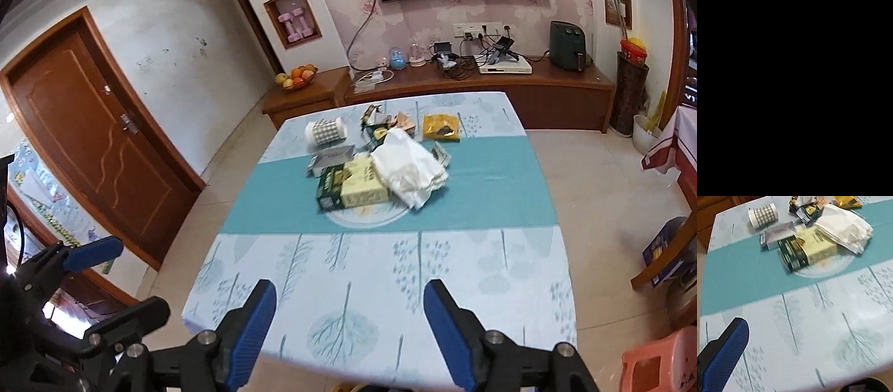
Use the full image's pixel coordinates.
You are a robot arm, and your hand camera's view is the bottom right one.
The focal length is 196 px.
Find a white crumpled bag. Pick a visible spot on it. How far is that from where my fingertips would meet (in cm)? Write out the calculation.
Where the fingertips would meet: at (823, 317), depth ≈ 13.1 cm
White crumpled bag: at (845, 230), depth ≈ 44.8 cm
Ahead = object depth - fingertip depth = 44.8 - 13.1 = 31.7 cm
Right of the fingertips ≈ 5.1 cm
Down from the fingertips ≈ -11.7 cm
Total distance = √(ahead² + right² + down²) = √(31.7² + 5.1² + (-11.7)²) = 34.2 cm
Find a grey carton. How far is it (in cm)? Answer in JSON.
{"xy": [779, 234], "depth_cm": 51.5}
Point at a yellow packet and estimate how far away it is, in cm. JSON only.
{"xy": [847, 200], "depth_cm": 57.0}
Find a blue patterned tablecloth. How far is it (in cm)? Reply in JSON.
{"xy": [825, 305], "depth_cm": 40.1}
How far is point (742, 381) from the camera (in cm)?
31.4
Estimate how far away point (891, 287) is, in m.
0.41
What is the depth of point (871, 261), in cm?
45.7
